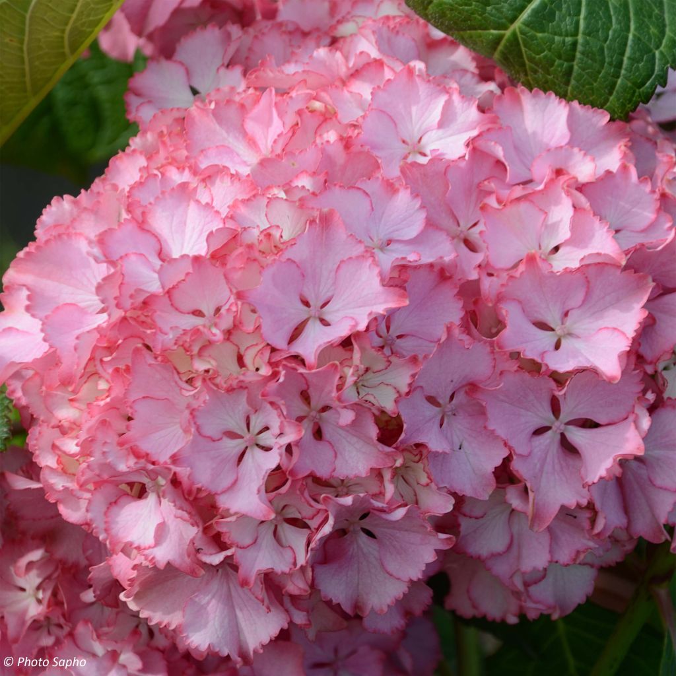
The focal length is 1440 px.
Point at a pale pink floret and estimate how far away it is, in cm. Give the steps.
Pixel: (455, 417)
Edge pixels: (445, 340), (465, 494)
Span in the image = √((465 - 445)² + (494 - 340)²) = 155 px
True span ≈ 4.3 cm
Depth = focal length · true span / span in the image = 1440 · 4.3 / 155 = 39.9 cm
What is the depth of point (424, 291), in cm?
39.6
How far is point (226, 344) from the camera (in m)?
0.39
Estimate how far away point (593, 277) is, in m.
0.40
